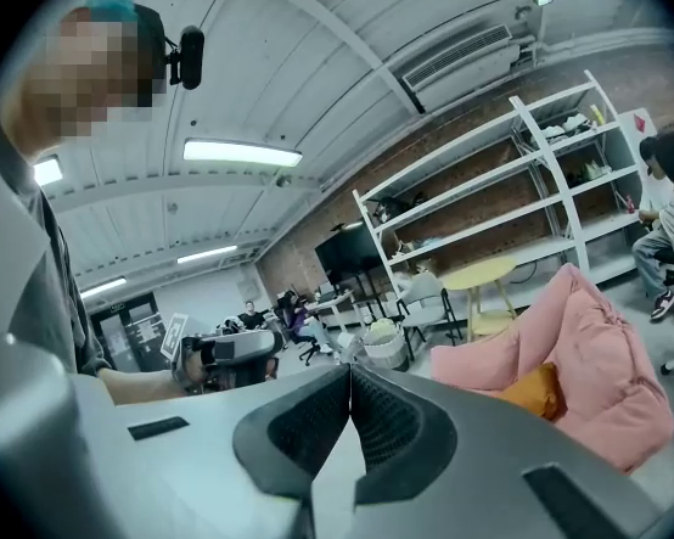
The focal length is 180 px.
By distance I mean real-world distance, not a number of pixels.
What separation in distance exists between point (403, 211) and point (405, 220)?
0.230 m

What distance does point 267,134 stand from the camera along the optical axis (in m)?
1.771

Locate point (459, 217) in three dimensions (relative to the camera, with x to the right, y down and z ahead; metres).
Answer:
(1.540, -0.683, 2.004)

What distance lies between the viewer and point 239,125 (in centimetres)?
149.0

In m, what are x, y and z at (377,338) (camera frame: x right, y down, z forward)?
(0.430, 0.742, 1.845)

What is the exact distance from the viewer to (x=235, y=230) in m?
3.712

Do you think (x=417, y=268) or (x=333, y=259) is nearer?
(x=417, y=268)

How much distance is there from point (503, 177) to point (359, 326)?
335.1 cm

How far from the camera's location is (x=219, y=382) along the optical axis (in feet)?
0.663

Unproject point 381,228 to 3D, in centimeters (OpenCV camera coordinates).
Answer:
(51.2, -48.6, 206.9)

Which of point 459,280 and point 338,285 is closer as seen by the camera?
point 459,280

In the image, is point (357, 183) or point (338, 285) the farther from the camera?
point (338, 285)

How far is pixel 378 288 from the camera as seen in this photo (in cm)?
301.7

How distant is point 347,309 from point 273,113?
3348 mm

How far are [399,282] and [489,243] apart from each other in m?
1.262

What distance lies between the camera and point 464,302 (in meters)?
1.963

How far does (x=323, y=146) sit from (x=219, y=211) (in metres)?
1.966

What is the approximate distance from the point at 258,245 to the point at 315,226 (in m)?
2.159

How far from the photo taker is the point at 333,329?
397.8cm

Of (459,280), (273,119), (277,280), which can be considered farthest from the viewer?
(277,280)

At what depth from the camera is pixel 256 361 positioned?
20.1 centimetres

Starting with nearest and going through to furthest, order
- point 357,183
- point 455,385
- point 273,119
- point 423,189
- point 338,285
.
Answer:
1. point 455,385
2. point 273,119
3. point 423,189
4. point 357,183
5. point 338,285

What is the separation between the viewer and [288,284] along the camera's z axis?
15.377ft
